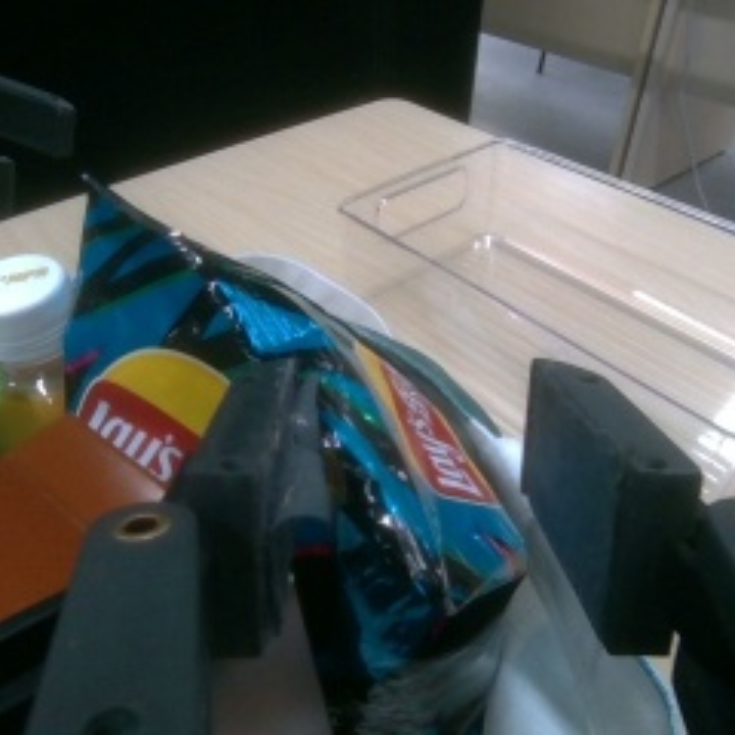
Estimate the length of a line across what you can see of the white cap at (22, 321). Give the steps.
Actual size ≈ 3.1 cm
Edges: (3, 260), (35, 359)
Size in pixels = √((35 - 3)² + (359 - 260)²) = 104 px
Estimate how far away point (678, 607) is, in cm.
7.3
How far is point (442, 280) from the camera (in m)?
0.375
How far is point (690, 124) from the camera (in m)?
1.790
